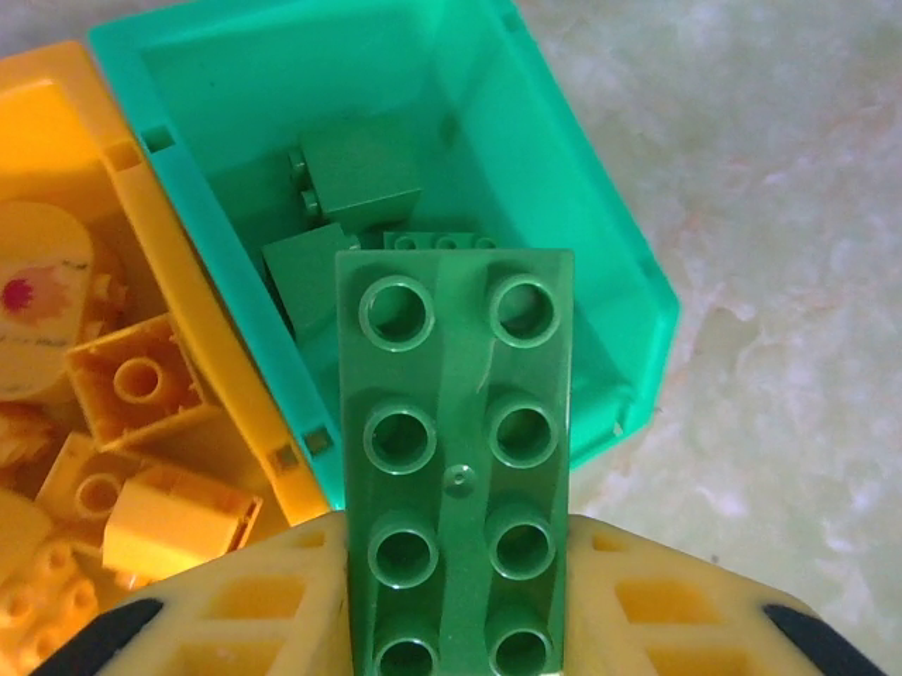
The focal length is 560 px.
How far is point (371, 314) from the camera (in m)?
0.074
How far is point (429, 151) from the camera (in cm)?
24.3
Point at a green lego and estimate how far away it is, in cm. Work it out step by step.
Position in the image: (455, 338)
Edge pixels: (346, 462), (567, 462)
Apparent size = 567 - 346 = 221 px
Physical size ≈ 3.0 cm
Depth = focal length × physical size / apparent size = 560 × 3.0 / 221 = 7.6 cm
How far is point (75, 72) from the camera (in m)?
0.142
